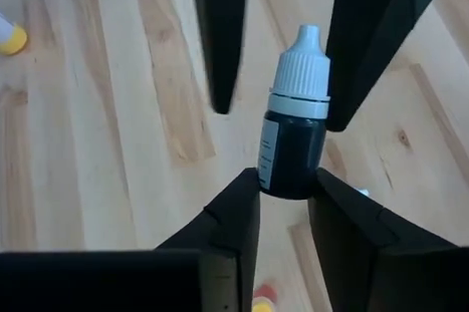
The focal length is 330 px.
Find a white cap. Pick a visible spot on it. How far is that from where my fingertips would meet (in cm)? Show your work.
Where the fingertips would meet: at (291, 185), depth ≈ 10.9 cm
White cap: at (304, 62), depth ≈ 8.6 cm
Forward = object depth - fingertip depth = 8.6 - 10.9 = -2.3 cm
Right of the fingertips ≈ 0.1 cm
Down from the fingertips ≈ -3.6 cm
Distance = sqrt(forward^2 + right^2 + down^2) = sqrt((-2.3)^2 + 0.1^2 + (-3.6)^2) = 4.3 cm
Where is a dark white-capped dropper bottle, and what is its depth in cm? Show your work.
Pixel: (293, 132)
Edge pixels: (283, 198), (310, 25)
Size in pixels = sqrt((310 - 283)^2 + (198 - 25)^2) = 175 px
Actual size ≈ 4.8 cm
Depth = focal length * actual size / size in pixels = 330 * 4.8 / 175 = 9.1 cm
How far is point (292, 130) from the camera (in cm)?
8.7
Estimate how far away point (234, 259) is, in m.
0.058
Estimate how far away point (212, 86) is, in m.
0.085
